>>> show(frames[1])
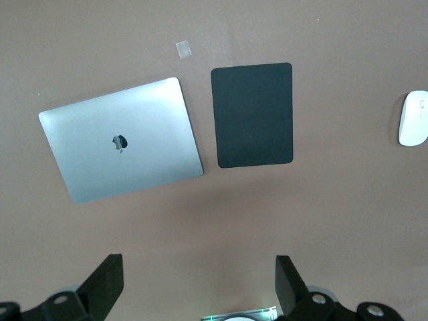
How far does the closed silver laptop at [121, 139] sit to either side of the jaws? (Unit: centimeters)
18.9cm to the left
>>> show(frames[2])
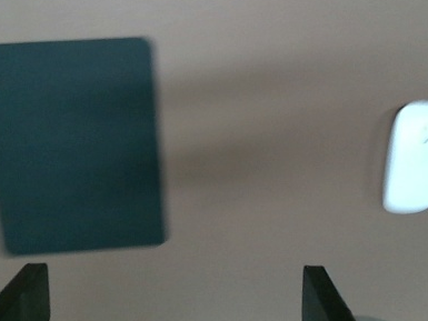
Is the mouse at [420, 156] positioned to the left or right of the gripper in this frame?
right
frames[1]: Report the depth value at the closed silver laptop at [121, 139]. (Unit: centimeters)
54.2cm
